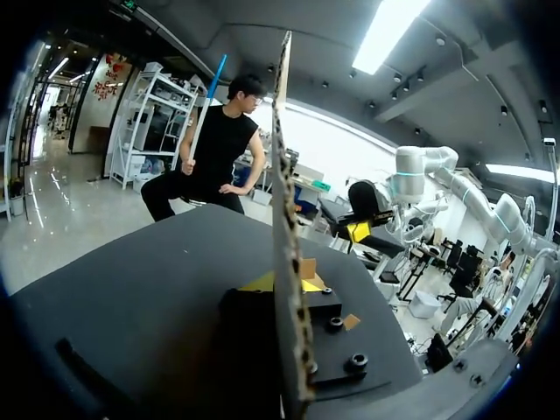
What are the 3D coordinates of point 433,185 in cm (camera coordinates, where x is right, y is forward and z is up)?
(503.5, 458.2, 64.2)

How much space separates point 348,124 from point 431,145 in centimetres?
270.2

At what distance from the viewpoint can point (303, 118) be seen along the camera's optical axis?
4.651 metres

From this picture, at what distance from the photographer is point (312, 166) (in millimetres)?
4846

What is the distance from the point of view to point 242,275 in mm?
370

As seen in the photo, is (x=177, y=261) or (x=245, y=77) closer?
(x=177, y=261)

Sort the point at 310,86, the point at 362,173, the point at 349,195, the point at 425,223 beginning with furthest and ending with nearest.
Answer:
the point at 362,173
the point at 310,86
the point at 425,223
the point at 349,195

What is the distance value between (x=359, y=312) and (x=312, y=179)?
14.811ft

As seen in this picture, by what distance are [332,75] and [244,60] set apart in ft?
7.538

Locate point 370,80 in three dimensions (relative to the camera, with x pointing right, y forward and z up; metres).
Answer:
(1.830, 2.849, 2.563)

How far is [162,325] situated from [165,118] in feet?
10.481

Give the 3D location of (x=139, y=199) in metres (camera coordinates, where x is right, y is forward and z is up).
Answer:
(-1.976, 2.019, 0.075)

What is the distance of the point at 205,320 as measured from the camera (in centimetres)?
21.9

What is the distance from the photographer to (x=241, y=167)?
4566 millimetres

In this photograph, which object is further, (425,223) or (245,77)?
(425,223)

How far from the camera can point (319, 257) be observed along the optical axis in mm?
596

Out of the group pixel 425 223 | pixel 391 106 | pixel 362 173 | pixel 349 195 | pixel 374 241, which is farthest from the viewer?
pixel 362 173

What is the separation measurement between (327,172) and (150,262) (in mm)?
4896

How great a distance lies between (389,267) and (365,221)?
187.7 cm

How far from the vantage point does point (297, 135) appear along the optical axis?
475.1 cm

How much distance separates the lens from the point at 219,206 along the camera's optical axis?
0.716m

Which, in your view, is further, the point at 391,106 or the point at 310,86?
the point at 310,86

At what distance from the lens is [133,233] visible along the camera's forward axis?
323 mm
